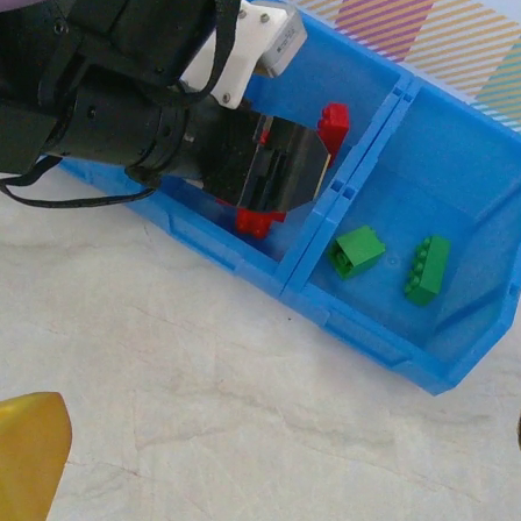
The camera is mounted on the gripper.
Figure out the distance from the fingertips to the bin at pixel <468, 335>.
Approximately 29.5 centimeters.
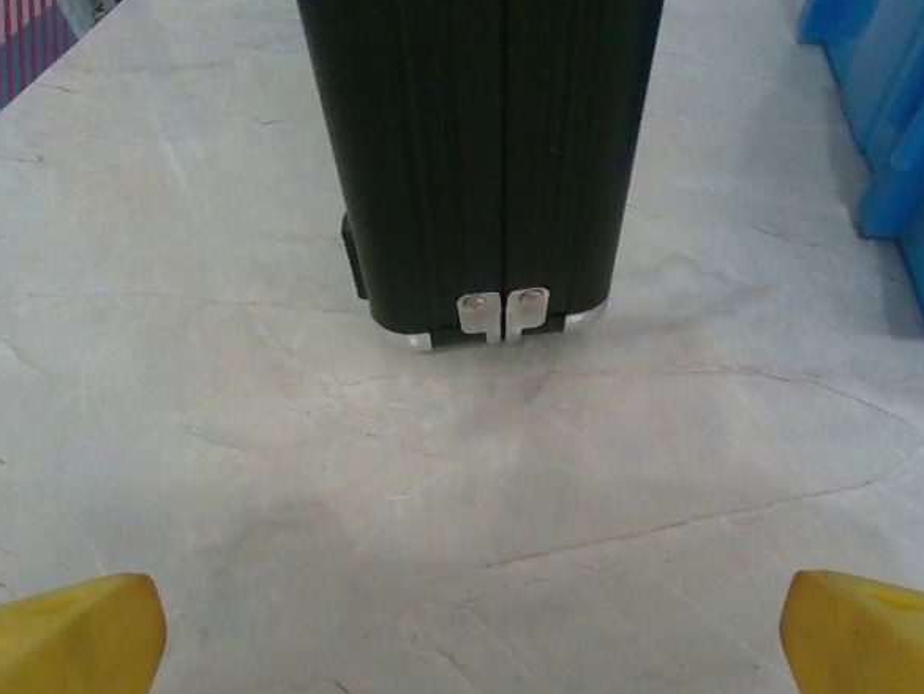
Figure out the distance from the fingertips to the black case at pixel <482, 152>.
Approximately 8.4 centimeters.
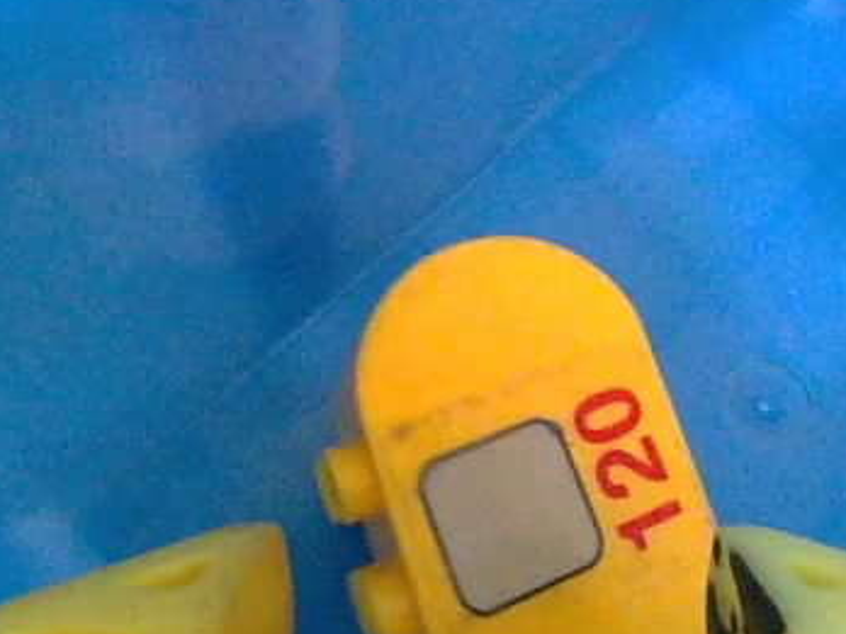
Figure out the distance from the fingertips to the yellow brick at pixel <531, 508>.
Approximately 2.0 centimeters.
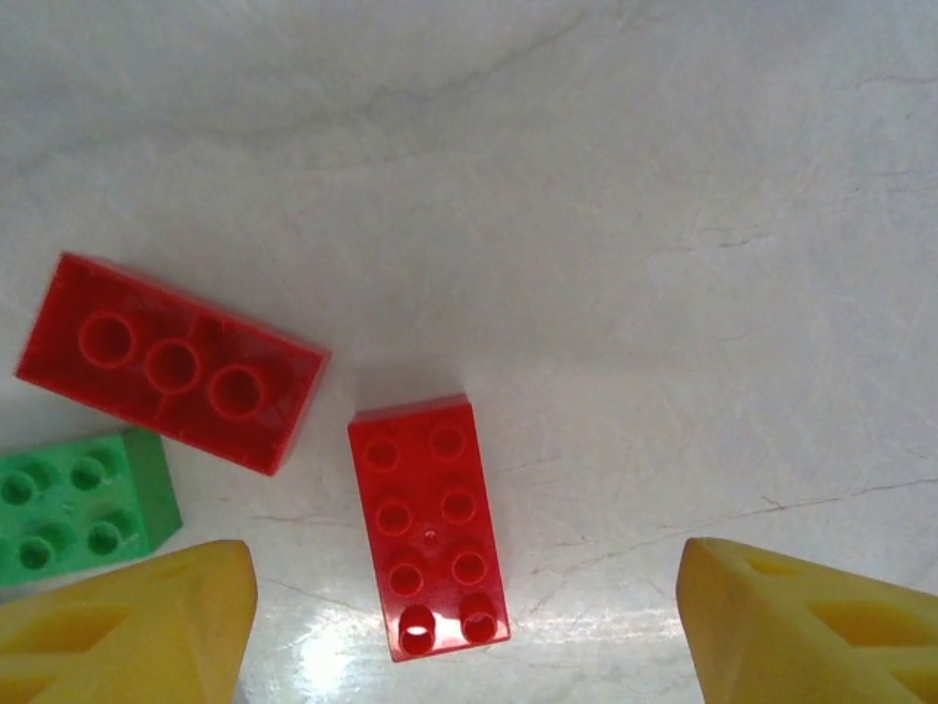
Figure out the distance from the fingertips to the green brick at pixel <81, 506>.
Approximately 10.4 centimeters.
